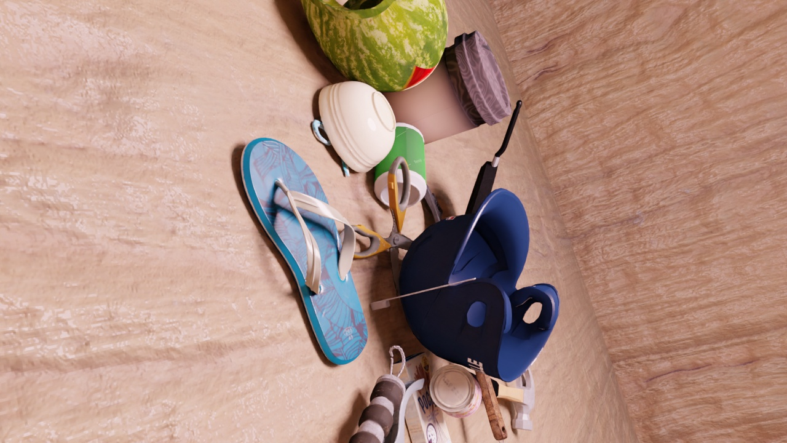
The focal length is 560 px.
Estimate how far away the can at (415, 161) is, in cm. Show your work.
Edges: (410, 124), (407, 206)
Real size parallel to the image plane ~ 14.1 cm
Apparent size = sqrt((410 - 407)**2 + (206 - 124)**2) = 82 px
Distance = focal length * real size / apparent size = 560 * 14.1 / 82 = 96.3 cm
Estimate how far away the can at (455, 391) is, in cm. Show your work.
Edges: (456, 364), (456, 418)
Real size parallel to the image plane ~ 7.7 cm
Apparent size = 418 - 364 = 54 px
Distance = focal length * real size / apparent size = 560 * 7.7 / 54 = 79.9 cm
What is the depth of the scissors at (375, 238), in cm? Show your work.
Edges: (394, 159), (398, 292)
Real size parallel to the image plane ~ 20.5 cm
Apparent size = sqrt((398 - 394)**2 + (292 - 159)**2) = 133 px
Distance = focal length * real size / apparent size = 560 * 20.5 / 133 = 86.3 cm
